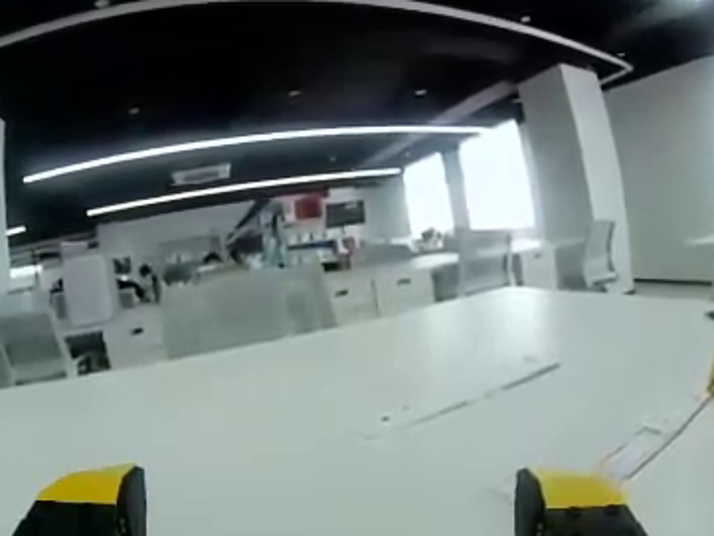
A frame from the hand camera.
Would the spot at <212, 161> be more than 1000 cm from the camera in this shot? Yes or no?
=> No
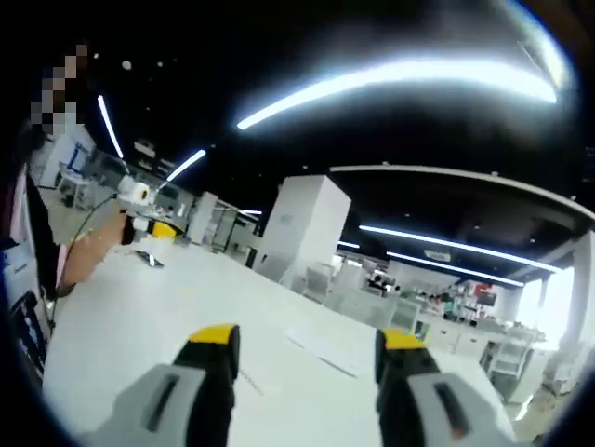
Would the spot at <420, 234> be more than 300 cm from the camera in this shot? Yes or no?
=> Yes
